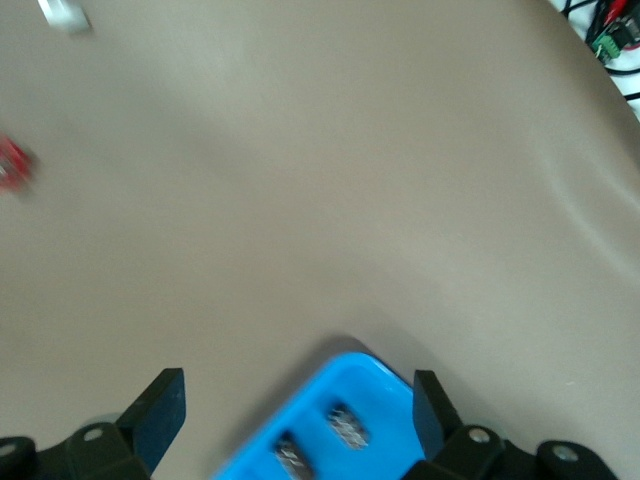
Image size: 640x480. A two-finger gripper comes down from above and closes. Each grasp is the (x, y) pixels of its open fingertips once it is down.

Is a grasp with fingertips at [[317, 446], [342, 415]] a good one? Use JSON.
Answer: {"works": false, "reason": "finger_hits_object"}

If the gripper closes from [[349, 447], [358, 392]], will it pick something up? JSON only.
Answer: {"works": true}

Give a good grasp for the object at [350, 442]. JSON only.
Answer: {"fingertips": [[334, 434], [362, 405]]}

